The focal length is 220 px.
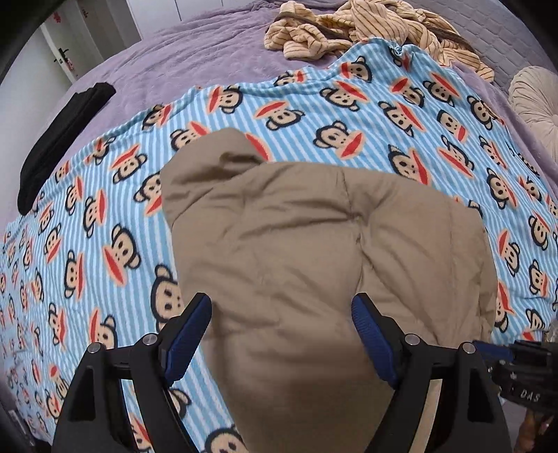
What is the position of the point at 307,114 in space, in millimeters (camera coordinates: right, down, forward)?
(45, -211, 324)

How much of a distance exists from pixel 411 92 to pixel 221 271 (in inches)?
18.49

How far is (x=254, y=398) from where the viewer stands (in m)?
0.102

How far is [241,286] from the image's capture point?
0.123m

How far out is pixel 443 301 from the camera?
0.105 metres

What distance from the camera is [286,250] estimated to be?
0.126 metres

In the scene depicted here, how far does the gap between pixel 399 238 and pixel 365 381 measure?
8.8 cm

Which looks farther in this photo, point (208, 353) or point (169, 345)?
point (208, 353)

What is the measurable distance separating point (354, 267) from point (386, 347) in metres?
0.058

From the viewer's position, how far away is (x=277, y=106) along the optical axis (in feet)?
1.089

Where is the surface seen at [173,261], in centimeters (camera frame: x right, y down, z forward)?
(-12.6, 2.8, 23.1)

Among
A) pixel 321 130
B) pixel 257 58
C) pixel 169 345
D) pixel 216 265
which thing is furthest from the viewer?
pixel 257 58

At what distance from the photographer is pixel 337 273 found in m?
0.118

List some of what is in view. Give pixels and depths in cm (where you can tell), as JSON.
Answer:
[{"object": "purple bedspread", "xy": [174, 52]}, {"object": "monkey-print blanket", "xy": [104, 216], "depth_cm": 25.9}]

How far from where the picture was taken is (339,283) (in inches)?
4.55

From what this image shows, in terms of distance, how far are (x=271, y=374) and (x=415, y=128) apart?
400 mm

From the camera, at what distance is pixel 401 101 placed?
298mm

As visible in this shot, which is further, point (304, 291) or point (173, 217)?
point (173, 217)
